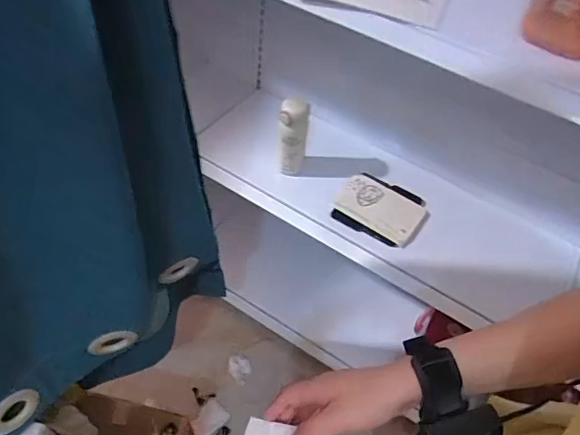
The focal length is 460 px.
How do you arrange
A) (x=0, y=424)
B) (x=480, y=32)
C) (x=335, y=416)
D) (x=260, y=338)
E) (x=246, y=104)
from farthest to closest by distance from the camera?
(x=260, y=338) → (x=246, y=104) → (x=480, y=32) → (x=0, y=424) → (x=335, y=416)

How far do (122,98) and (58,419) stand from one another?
2.224 feet

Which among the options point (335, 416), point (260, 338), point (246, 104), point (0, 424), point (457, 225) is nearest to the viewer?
point (335, 416)

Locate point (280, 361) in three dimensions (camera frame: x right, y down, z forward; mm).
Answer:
(-29, 427, 1360)

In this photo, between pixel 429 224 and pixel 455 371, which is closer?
pixel 455 371

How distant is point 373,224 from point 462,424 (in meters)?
0.623

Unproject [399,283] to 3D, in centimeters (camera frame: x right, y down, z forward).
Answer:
(22.5, 13.5, 94.8)

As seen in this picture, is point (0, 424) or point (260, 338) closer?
point (0, 424)

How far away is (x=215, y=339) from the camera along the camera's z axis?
4.685ft

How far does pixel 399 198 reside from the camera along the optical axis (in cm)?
103.3

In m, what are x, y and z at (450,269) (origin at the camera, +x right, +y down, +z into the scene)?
(0.341, 0.111, 0.977)

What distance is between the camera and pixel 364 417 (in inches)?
15.02

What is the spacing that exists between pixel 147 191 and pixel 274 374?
834 millimetres

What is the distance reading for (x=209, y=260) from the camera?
2.719 feet

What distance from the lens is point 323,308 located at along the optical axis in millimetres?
1389

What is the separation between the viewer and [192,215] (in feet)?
2.441

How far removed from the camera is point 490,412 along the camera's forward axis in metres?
0.390

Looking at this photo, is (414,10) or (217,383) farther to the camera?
(217,383)

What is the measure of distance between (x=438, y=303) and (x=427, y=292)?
30mm

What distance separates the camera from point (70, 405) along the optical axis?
3.005 feet

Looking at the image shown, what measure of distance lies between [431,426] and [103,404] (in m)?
0.792

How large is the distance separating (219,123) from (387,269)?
0.646m

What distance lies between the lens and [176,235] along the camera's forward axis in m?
0.769
